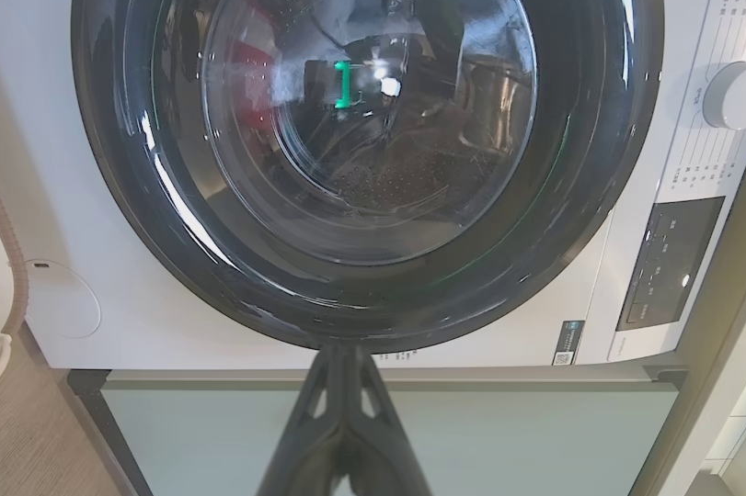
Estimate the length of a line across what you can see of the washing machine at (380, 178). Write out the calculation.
Actual span ~ 70.4 cm
Endpoints: (40, 178), (740, 178)
Span in pixels = 740 - 40 = 700 px
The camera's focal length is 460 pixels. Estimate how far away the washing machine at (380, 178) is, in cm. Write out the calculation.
Depth = focal length * actual span / span in pixels = 460 * 70.4 / 700 = 46.3 cm
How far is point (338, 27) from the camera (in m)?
0.390
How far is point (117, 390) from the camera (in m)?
0.629
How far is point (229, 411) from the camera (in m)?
0.631
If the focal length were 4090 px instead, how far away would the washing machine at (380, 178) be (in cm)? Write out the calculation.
Depth = focal length * actual span / span in pixels = 4090 * 70.4 / 700 = 411.3 cm
